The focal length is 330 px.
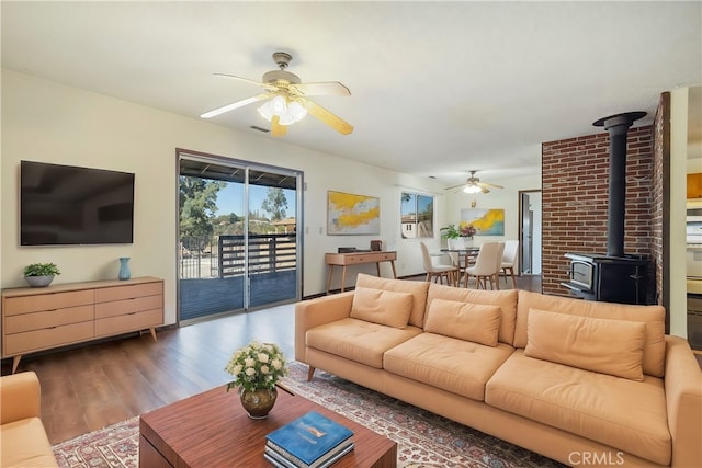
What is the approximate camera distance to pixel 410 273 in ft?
27.2

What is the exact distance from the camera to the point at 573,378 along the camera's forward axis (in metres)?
1.76

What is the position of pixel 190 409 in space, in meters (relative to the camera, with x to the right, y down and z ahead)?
(-0.74, 0.81, 1.54)

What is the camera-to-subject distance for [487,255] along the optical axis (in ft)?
18.9

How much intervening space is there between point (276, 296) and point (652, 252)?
16.5 ft

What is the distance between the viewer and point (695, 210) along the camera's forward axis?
11.5ft

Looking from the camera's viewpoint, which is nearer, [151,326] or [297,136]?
[151,326]

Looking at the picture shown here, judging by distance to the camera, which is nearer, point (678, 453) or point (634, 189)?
point (678, 453)

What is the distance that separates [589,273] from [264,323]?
3.82 meters

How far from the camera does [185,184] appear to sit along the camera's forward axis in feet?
13.9

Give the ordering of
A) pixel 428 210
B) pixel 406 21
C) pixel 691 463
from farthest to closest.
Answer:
pixel 428 210
pixel 406 21
pixel 691 463

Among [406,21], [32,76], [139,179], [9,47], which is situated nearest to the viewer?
[406,21]

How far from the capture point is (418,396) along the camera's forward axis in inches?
80.0

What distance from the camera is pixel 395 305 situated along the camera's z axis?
270 centimetres

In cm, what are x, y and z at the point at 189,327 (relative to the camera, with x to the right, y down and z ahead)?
(-197, 113, 407)

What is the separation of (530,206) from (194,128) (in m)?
8.05

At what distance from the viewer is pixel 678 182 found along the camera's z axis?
10.0 ft

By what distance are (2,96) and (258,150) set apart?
2583 millimetres

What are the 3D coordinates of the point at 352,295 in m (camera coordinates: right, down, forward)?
(0.01, 0.56, 3.05)

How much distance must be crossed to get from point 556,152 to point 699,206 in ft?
5.83

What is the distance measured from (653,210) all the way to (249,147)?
5.11 meters

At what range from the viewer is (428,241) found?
8898mm

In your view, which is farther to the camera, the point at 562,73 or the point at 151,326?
the point at 151,326
